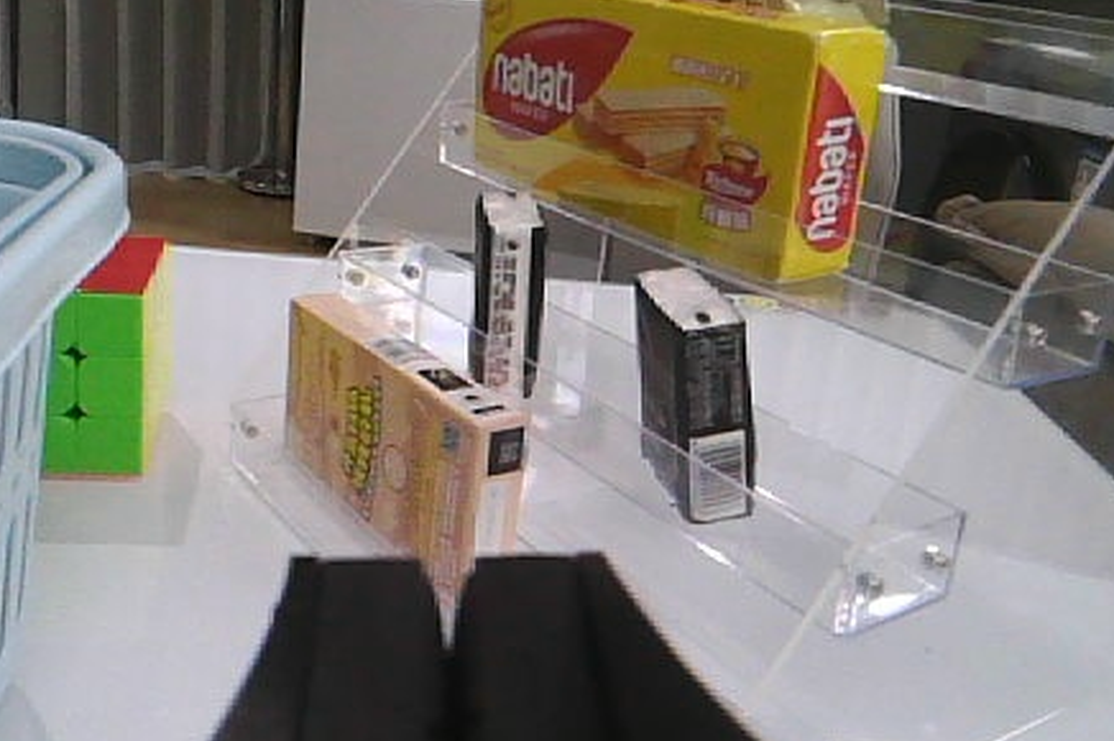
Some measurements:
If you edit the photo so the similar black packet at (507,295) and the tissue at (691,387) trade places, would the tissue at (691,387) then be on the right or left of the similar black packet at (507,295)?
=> Left
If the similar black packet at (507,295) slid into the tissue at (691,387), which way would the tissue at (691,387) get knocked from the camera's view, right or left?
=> Right
